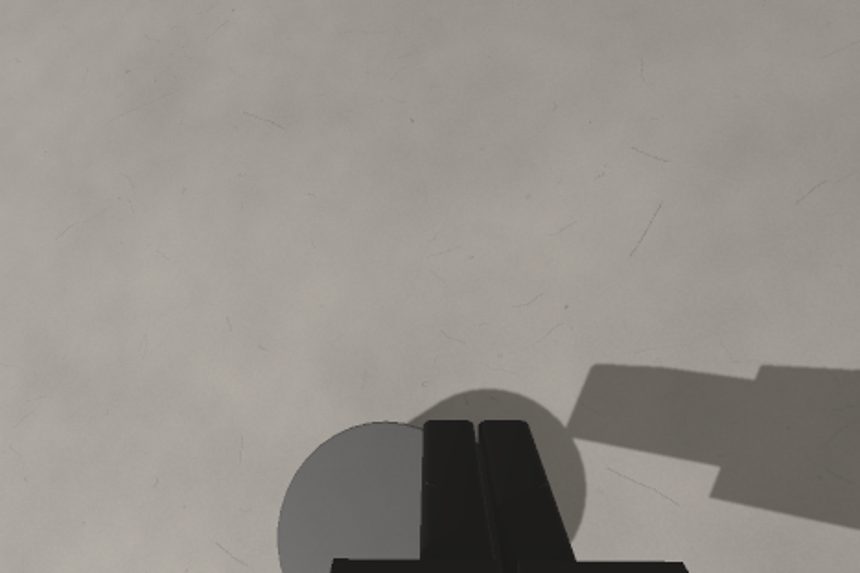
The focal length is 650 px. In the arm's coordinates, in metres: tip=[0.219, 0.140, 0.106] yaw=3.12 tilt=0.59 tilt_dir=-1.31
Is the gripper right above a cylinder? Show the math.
Cylinder: at (350, 507)
Going straight down, the gripper lands at: (493, 471)
Offset right in the image ≈ -0.032 m
Offset up in the image ≈ -0.011 m
Image right, in the arm's axes = (cos(yaw), sin(yaw)) = (cos(3.12), sin(3.12)) = (-1.000, 0.022)
Image up, in the arm's axes = (-sin(yaw), cos(yaw)) = (-0.022, -1.000)
Move = offset right * image right + offset up * image up = -0.032 * (-1.000, 0.022) + (-0.011) * (-0.022, -1.000) = (0.032, 0.010) m
Target = tip + move = (0.219, 0.140) + (0.032, 0.010) = (0.251, 0.150) m
Length of the move = sqrt(0.032^2 + 0.010^2) = 0.034 m
Lined up (within 0.02 m)? 0.034 >= 0.02, so no
